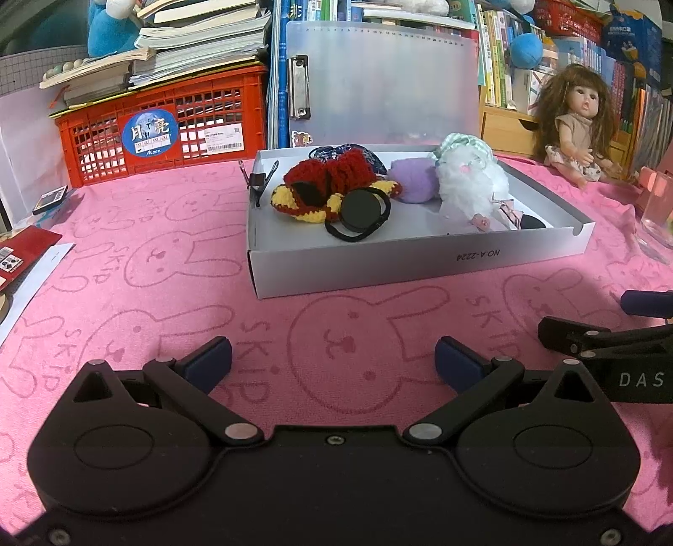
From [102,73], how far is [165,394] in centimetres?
54.2

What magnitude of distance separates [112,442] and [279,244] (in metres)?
0.201

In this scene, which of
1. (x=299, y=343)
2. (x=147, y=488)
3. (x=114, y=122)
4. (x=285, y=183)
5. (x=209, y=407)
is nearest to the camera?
(x=147, y=488)

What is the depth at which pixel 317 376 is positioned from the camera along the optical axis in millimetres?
147

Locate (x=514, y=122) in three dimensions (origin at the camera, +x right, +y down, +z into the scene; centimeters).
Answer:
(34.2, -27.3, 48.3)

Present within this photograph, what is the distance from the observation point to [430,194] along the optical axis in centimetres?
29.1

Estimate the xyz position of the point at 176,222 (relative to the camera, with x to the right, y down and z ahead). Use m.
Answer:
(-0.155, -0.041, 0.279)

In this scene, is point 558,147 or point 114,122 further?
point 558,147

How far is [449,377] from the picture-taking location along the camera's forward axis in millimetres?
122

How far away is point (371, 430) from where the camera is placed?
2.43 inches

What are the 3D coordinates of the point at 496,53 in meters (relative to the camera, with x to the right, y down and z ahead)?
(0.324, -0.424, 0.463)

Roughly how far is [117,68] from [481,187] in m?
0.534

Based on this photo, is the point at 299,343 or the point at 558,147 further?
the point at 558,147

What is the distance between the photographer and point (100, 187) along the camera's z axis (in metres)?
0.390

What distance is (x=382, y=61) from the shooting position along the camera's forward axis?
16.14 inches

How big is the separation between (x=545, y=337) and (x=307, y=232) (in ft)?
0.628

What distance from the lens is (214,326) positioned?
0.171 m

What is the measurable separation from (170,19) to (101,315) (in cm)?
41.5

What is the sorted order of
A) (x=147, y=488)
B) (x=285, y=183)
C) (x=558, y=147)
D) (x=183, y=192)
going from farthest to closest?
(x=558, y=147), (x=183, y=192), (x=285, y=183), (x=147, y=488)

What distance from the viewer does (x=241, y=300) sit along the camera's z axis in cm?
19.1

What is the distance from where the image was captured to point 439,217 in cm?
27.7

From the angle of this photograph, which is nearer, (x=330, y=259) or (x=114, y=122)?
(x=330, y=259)

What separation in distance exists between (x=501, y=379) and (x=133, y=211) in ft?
1.242
